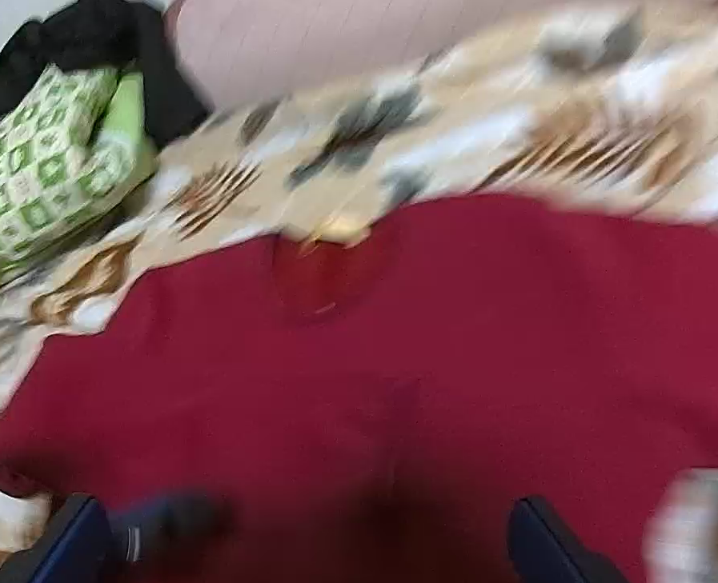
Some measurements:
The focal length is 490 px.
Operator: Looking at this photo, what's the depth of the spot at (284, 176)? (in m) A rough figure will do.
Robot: 0.45 m
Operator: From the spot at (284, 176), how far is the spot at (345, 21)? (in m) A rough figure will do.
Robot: 0.19 m
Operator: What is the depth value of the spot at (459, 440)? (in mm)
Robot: 214 mm
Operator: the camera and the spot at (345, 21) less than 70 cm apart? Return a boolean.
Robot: true
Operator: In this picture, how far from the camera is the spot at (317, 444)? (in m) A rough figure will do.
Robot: 0.24 m
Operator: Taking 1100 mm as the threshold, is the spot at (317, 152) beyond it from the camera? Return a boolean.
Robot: false
